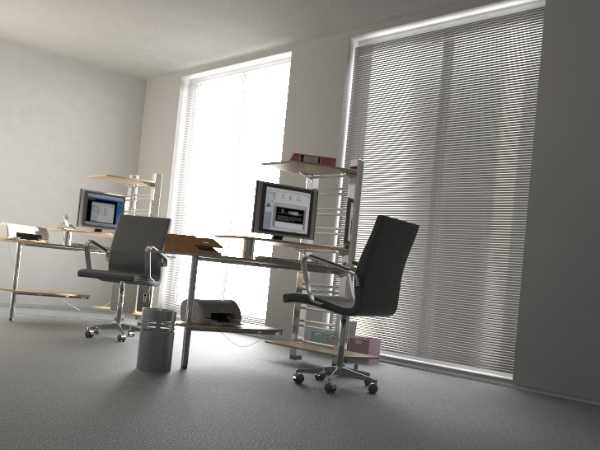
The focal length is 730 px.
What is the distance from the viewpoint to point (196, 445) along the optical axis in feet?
8.65

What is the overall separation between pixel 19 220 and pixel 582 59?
246 inches

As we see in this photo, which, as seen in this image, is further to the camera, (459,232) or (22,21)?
(22,21)

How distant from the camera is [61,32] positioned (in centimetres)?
789

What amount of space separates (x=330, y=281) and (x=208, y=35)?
2.81 metres

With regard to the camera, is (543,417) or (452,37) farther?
(452,37)

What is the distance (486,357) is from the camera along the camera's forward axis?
550 cm

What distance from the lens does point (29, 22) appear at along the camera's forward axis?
7.66m

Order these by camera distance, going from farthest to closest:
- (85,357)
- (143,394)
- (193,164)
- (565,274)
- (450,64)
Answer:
(193,164)
(450,64)
(565,274)
(85,357)
(143,394)

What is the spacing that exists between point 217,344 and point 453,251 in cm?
214

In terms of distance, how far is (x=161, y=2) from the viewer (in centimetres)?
670

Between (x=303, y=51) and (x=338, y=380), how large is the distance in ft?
12.5

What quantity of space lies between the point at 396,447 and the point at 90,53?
6979 millimetres

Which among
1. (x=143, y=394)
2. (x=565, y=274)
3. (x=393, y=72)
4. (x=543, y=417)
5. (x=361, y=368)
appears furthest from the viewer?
(x=393, y=72)

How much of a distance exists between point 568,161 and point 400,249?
1.57 m

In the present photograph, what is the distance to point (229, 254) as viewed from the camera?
7.96 m

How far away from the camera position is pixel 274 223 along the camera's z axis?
209 inches

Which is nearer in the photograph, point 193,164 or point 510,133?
point 510,133

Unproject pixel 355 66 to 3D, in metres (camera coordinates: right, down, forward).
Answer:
(0.52, -1.48, 6.91)

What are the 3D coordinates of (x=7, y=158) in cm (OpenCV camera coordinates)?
(-331, -75, 835)

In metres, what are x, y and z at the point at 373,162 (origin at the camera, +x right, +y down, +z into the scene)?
(0.66, -0.56, 6.59)

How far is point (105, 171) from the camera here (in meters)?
9.18

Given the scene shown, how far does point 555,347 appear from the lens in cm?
504
